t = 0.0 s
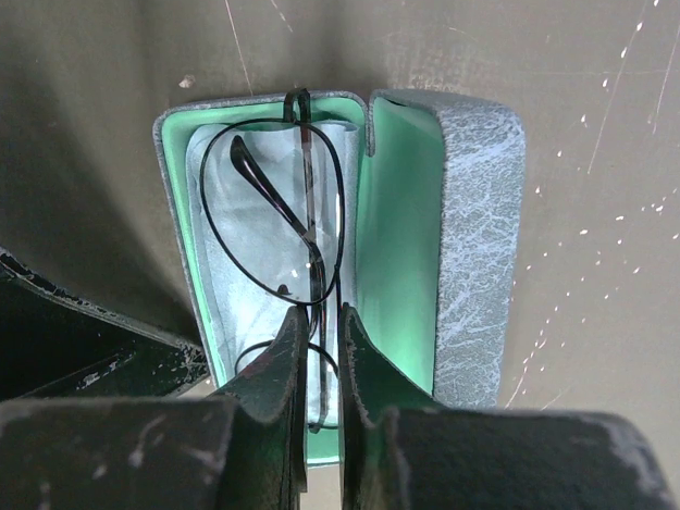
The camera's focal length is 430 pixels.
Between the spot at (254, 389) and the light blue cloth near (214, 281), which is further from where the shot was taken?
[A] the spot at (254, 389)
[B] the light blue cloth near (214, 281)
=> B
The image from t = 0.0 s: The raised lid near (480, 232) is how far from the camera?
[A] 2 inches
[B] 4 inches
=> B
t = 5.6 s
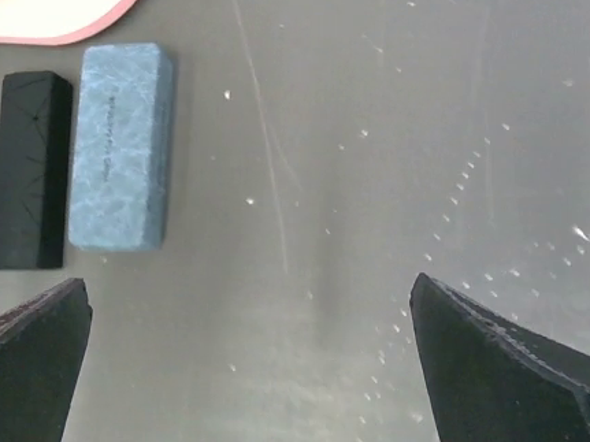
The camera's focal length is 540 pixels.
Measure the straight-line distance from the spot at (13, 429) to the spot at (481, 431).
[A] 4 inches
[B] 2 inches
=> A
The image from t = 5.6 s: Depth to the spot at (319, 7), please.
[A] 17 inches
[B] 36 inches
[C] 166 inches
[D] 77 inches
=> A
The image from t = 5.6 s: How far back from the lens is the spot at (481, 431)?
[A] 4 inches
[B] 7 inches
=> A
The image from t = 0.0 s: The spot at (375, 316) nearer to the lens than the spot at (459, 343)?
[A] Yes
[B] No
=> B
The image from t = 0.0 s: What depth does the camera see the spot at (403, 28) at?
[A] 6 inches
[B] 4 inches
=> A
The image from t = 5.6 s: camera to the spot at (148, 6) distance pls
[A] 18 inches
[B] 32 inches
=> A
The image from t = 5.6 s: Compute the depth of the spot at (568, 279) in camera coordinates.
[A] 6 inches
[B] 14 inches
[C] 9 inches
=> B
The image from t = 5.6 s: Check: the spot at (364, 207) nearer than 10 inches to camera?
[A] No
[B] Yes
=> A
